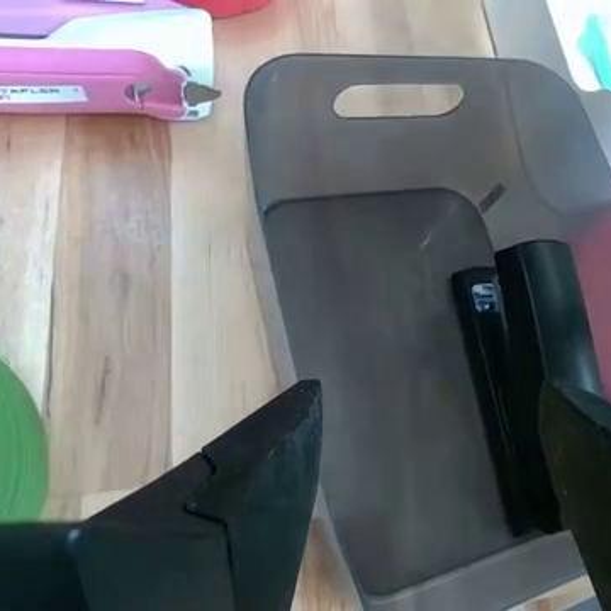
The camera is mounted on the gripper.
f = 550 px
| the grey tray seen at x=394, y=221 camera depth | 274 mm |
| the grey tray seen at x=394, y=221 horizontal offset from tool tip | left by 8 mm |
